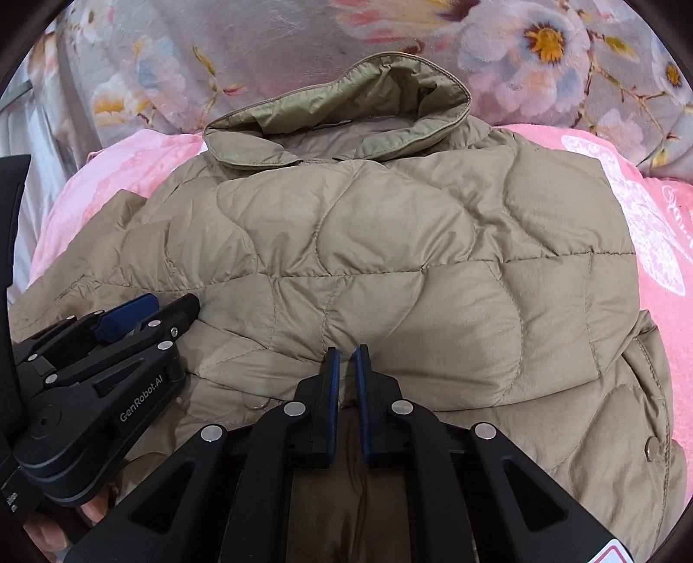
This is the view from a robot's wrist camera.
1. Compute the depth of the spot at (527,259) in camera coordinates. Report lengths in centimeters. Just the number.
10.9
2. Compute the depth of the spot at (329,354) in camera coordinates. Report lengths in centimeters. Just the number.
10.6
3. Compute the depth of the spot at (182,345) in camera coordinates. Report lengths in centimeters. Just the number.
11.5
4. Compute the depth of the spot at (404,187) in camera coordinates. Report lengths in centimeters. Just the number.
14.5
5. Compute the depth of the spot at (325,342) in camera coordinates. Report lengths in centimeters. Just the number.
11.5
6. Compute the depth of the spot at (465,407) in camera coordinates. Report lengths in centimeters. Just the number.
8.4
7. Find the depth of the spot at (394,128). Report lengths in centimeters. Just the number.
22.0
